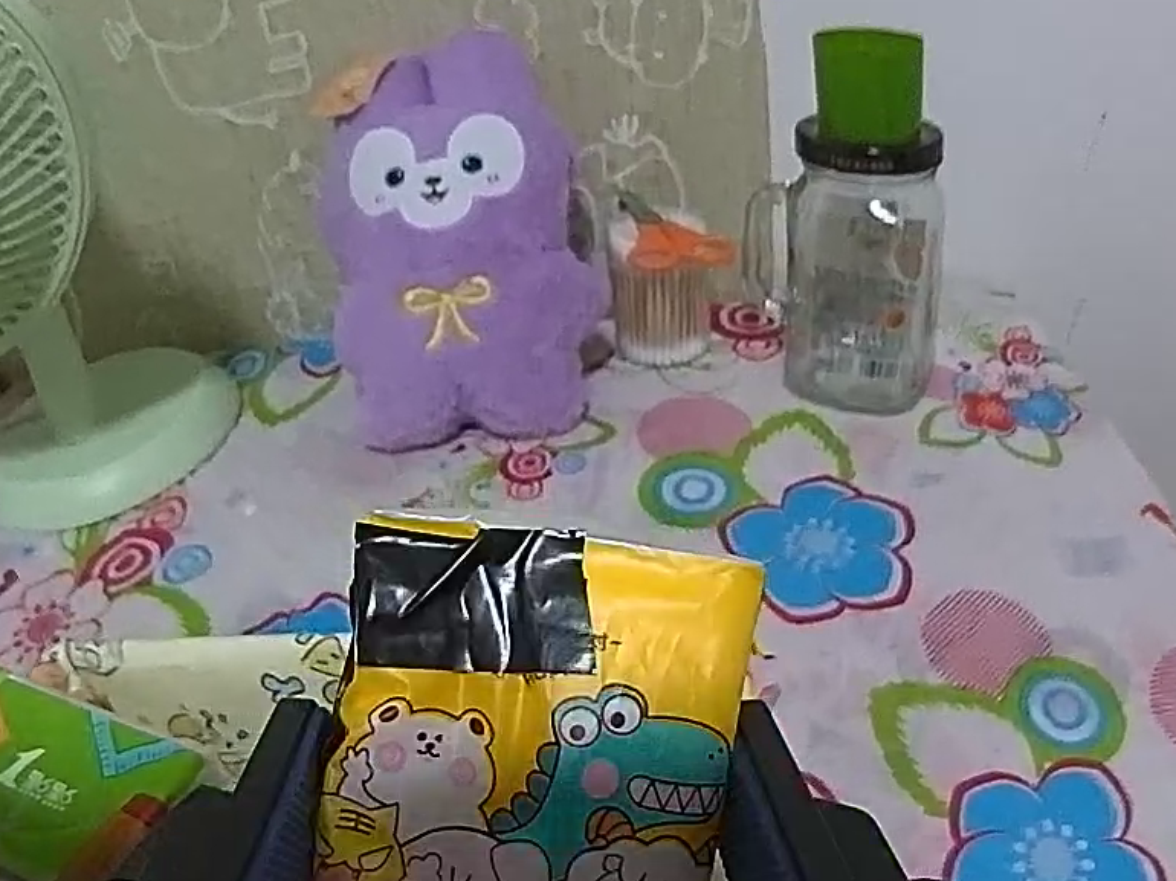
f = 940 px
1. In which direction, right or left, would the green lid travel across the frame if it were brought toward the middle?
Left.
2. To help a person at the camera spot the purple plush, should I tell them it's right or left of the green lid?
Left.
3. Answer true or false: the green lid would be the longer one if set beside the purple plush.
False.
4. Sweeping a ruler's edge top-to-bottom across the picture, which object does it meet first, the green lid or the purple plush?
The green lid.
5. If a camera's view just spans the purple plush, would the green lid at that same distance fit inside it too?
Yes.
